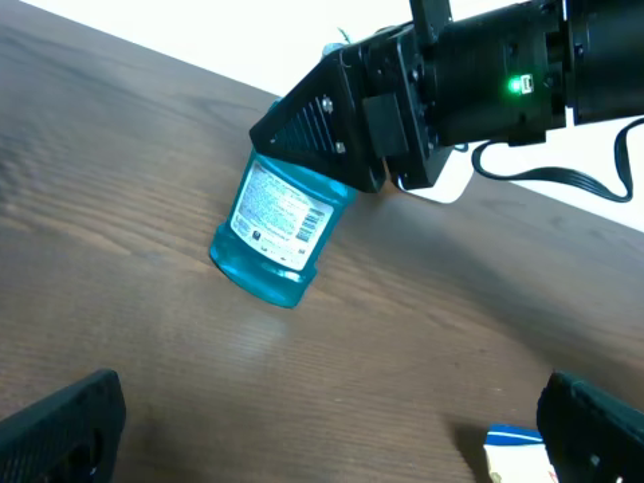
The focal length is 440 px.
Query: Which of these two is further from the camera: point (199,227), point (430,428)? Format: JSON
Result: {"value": "point (199,227)"}
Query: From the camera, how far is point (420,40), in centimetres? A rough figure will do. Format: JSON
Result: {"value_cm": 20}
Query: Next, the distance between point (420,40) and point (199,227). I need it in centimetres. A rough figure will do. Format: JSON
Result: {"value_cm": 22}
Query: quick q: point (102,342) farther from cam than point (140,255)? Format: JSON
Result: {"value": false}
